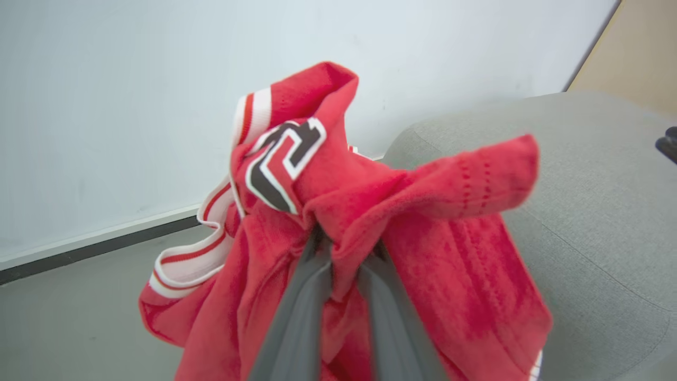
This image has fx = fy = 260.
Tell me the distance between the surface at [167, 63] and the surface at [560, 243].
~714mm
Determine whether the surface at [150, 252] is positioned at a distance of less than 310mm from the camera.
nope
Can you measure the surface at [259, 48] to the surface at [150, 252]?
~558mm
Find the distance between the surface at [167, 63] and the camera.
~456mm
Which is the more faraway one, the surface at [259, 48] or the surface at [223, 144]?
the surface at [223, 144]
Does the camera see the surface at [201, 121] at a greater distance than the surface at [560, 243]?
yep
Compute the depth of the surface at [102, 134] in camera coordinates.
~463mm
